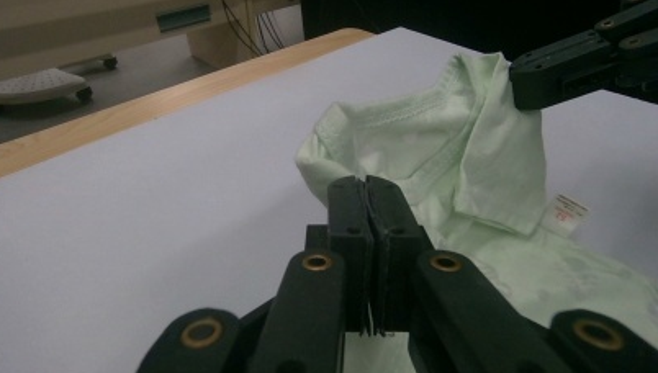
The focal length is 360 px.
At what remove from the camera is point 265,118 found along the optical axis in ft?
1.147

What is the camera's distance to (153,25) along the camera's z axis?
1275 millimetres

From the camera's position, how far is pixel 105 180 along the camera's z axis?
276 mm

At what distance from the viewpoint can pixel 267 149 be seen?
12.25 inches

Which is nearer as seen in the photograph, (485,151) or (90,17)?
(485,151)

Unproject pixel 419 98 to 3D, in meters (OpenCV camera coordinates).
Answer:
(0.044, -0.043, 0.174)

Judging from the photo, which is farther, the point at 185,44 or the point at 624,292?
the point at 185,44

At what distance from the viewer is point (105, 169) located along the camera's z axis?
0.941 ft

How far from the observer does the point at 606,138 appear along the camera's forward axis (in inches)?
13.30

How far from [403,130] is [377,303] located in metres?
0.106

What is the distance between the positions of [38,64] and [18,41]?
7.6 cm

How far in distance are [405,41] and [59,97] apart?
5.263ft

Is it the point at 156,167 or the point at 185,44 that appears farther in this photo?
the point at 185,44

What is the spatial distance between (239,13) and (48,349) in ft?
5.075

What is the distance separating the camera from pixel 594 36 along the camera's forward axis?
0.169 meters

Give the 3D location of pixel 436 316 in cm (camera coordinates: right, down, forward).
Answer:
(1.8, 2.2, 6.1)

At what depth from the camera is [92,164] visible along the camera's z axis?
290 mm
